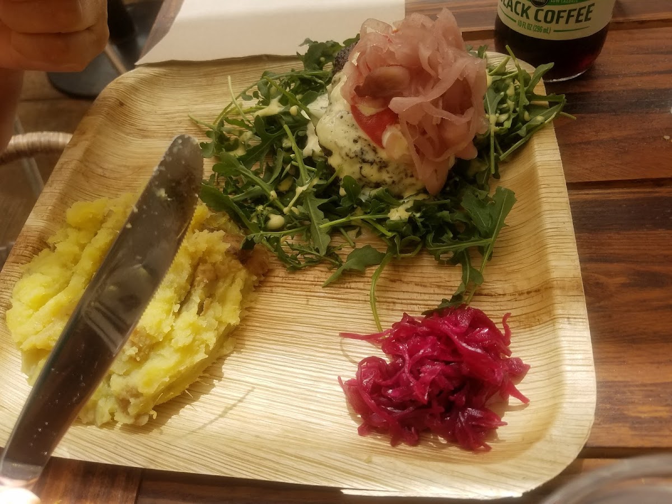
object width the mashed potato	9.9cm
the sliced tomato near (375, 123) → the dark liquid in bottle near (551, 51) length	11.3cm
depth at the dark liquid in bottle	38.0cm
